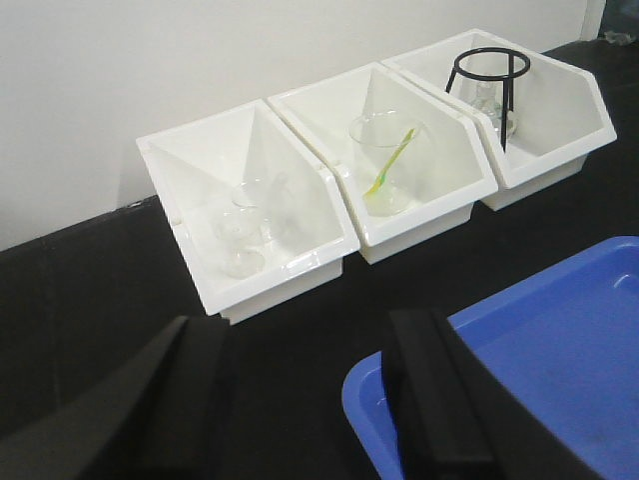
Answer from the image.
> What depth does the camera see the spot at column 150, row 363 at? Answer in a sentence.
In this image, the depth of the spot at column 150, row 363 is roughly 3.7 inches.
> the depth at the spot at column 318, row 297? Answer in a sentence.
The spot at column 318, row 297 appears at a camera distance of 19.4 inches.
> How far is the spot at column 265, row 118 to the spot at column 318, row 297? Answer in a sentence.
Measured in 3D, the distance from the spot at column 265, row 118 to the spot at column 318, row 297 is 8.5 inches.
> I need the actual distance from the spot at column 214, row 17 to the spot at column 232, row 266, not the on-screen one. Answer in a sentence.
From the spot at column 214, row 17 to the spot at column 232, row 266 it is 11.4 inches.
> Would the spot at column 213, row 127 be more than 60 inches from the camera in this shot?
no
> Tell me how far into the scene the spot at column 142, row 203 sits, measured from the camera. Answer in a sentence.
The z-distance from the camera to the spot at column 142, row 203 is 25.8 inches.
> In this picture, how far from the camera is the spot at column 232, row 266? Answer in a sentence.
The spot at column 232, row 266 sits 21.0 inches from the camera.
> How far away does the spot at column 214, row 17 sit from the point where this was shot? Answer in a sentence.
The spot at column 214, row 17 sits 22.5 inches from the camera.
